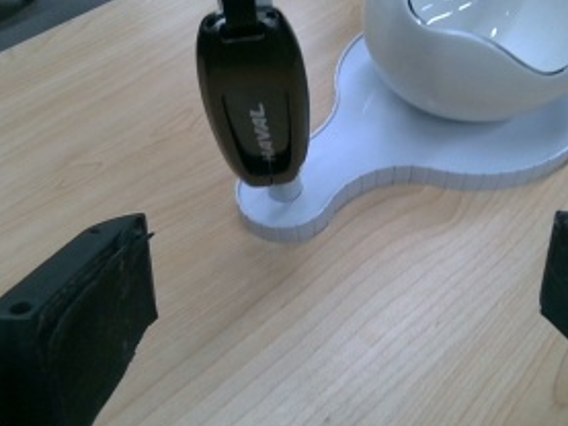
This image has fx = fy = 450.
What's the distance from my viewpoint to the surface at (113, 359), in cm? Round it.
8 cm
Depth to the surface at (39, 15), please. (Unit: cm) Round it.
159 cm
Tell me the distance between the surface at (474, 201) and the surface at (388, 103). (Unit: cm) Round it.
8 cm
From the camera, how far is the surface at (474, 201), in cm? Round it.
25 cm
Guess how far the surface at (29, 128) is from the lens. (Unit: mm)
332 mm
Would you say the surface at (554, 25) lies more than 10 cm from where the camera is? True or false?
true
